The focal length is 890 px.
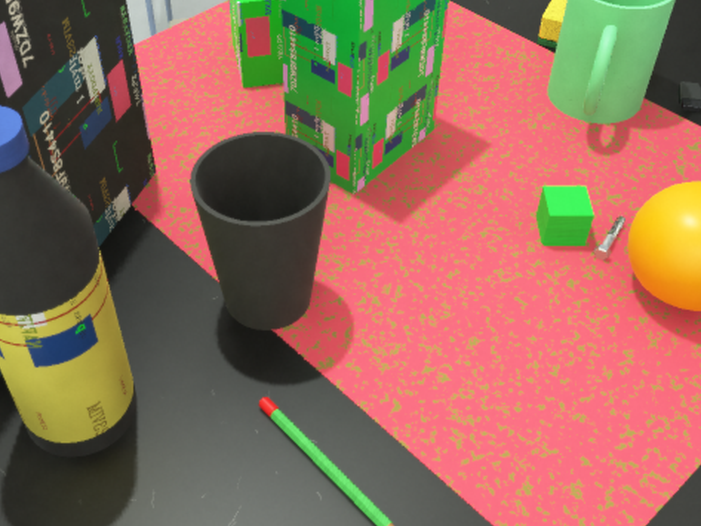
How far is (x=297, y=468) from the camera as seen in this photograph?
0.49 metres

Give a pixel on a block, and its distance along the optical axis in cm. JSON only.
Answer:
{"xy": [563, 215], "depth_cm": 59.3}

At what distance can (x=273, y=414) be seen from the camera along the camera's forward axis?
1.670 ft

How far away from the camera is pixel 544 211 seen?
0.61m

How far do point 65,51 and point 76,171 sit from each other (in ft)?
0.26

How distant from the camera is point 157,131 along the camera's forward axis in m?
0.69

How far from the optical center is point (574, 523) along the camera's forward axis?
47.7cm

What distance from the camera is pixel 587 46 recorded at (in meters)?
0.66

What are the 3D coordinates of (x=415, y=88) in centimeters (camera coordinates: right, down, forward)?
(4.6, -12.4, 63.6)

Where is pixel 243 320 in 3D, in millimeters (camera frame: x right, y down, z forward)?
(-67, 36, 555)

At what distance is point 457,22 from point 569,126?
0.16m

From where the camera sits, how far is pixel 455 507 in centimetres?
48.1

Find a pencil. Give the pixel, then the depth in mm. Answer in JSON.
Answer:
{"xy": [329, 468], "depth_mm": 486}

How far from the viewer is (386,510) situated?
47.8 centimetres

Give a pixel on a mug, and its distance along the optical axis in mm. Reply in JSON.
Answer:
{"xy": [609, 37], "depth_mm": 630}

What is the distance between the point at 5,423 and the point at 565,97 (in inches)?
18.57
